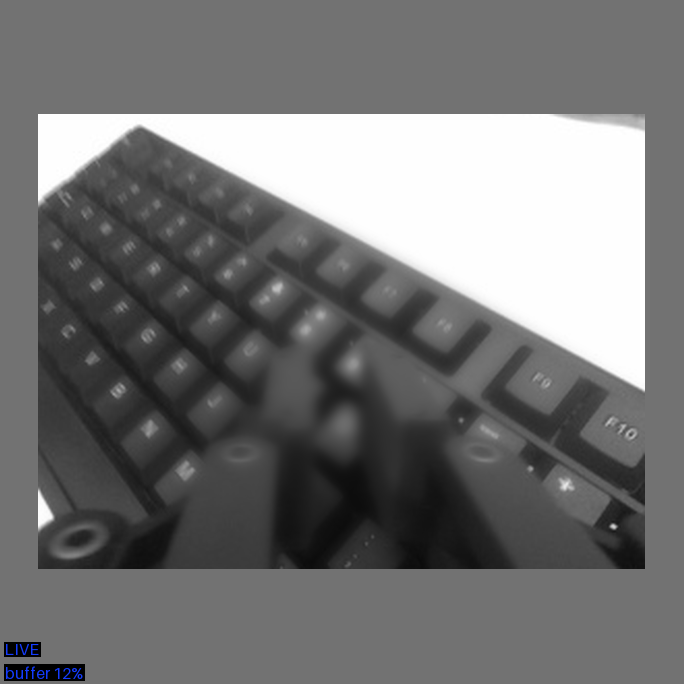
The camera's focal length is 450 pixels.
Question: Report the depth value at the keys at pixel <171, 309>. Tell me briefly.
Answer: From the viewpoint of this photo, the keys at pixel <171, 309> is 5.8 in away.

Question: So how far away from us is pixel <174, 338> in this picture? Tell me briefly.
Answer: The z-distance from the camera to pixel <174, 338> is 5.6 in.

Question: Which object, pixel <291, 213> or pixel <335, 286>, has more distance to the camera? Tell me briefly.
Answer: Of pixel <291, 213> and pixel <335, 286>, the more remote from the camera is pixel <291, 213>.

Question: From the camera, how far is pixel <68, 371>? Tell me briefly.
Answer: Measured from the camera, pixel <68, 371> is 5.7 in away.

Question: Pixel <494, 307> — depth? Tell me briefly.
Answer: The distance between the lens and pixel <494, 307> is 6.1 in.

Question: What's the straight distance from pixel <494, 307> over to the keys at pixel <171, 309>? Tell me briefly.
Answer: The distance from pixel <494, 307> to the keys at pixel <171, 309> is 4.3 in.

